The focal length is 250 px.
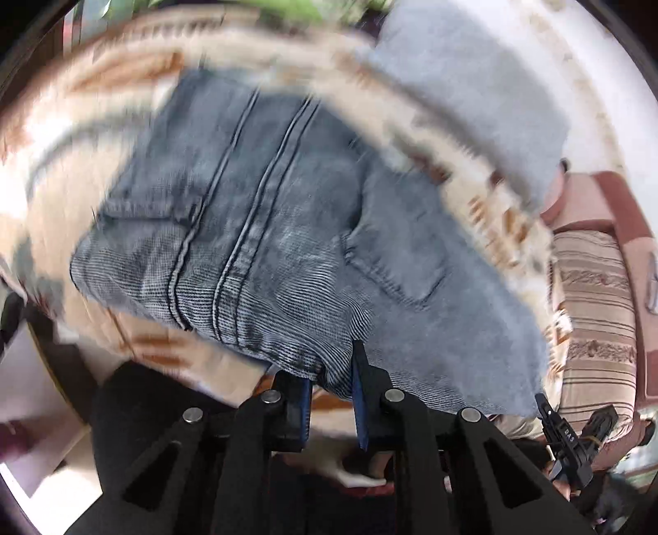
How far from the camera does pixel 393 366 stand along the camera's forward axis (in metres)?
0.17

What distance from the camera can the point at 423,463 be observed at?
45 millimetres

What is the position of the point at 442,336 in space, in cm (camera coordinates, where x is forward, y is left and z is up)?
(20.5, -10.3, -4.8)

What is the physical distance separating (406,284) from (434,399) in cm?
10.1

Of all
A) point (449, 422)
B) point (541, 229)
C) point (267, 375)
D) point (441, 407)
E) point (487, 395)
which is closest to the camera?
point (449, 422)

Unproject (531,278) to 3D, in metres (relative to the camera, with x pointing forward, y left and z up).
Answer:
(0.435, -0.465, 0.010)

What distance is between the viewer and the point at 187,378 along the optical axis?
0.15 m

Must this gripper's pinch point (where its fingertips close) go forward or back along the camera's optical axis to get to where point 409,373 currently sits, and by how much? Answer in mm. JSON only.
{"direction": "forward", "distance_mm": 44}

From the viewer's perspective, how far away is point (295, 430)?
6.5 cm

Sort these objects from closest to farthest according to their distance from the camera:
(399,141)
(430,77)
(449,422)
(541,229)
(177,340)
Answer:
(449,422), (177,340), (399,141), (430,77), (541,229)

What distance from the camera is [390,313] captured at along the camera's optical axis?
0.18 m

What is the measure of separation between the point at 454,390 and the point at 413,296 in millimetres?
101

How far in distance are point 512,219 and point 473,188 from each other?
0.18 metres

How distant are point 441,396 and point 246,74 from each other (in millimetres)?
379

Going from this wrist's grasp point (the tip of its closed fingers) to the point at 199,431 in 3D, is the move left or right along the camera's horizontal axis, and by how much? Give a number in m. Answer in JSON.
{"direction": "left", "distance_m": 0.036}

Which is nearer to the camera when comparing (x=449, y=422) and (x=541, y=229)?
(x=449, y=422)

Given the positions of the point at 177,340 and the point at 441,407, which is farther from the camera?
the point at 441,407

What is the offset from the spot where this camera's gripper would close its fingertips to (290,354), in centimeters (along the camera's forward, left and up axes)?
(-2.5, 1.6, 0.4)

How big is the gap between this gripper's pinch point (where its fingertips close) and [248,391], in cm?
7.2

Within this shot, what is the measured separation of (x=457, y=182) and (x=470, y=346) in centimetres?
27.3

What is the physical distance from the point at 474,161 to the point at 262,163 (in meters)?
0.51

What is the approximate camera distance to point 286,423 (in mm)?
67

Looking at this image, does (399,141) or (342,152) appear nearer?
(342,152)

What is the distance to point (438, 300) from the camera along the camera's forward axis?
214mm

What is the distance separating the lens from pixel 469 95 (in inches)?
14.26

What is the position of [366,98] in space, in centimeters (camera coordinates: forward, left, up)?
(29.8, -5.8, 27.4)

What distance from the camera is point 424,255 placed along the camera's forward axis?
0.22 m
